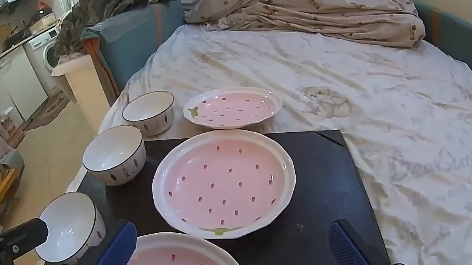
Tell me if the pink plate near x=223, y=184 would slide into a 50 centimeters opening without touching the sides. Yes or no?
yes
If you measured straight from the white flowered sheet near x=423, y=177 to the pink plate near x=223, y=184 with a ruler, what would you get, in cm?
31.8 centimeters
